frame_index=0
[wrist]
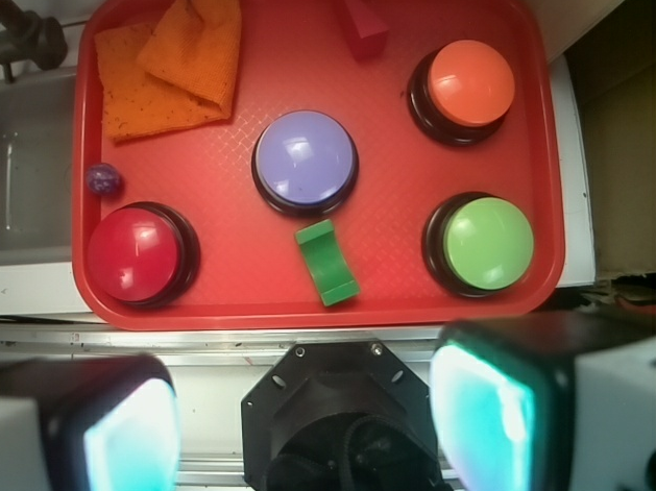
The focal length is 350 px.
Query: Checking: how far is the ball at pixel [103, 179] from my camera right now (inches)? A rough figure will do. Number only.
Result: 10
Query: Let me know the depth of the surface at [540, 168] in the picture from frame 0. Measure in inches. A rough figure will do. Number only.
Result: 12
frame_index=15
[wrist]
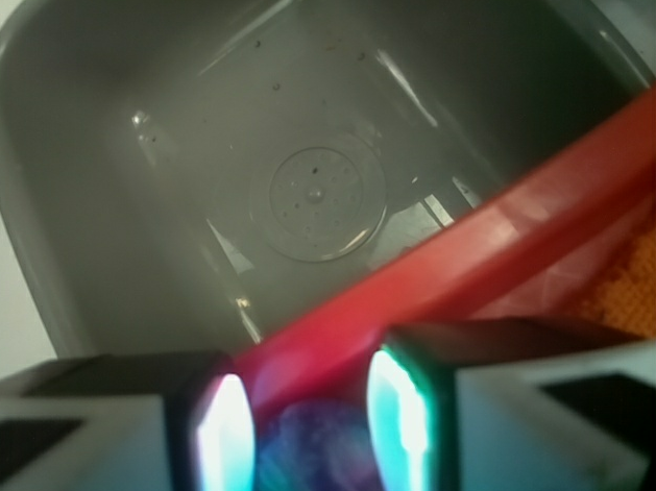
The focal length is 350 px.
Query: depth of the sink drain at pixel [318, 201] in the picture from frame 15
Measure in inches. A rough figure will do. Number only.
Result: 6
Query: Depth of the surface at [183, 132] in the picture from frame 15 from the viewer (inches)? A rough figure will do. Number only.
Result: 6
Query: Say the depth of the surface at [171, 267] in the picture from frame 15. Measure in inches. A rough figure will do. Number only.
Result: 6
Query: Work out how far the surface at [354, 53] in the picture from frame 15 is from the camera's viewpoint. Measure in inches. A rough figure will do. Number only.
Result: 6
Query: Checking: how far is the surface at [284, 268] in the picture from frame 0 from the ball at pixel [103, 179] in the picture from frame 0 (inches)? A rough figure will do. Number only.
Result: 6
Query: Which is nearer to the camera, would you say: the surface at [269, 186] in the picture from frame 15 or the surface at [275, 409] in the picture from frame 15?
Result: surface at [275, 409] in the picture from frame 15
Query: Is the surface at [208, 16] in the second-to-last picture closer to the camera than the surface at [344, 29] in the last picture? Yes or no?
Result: no
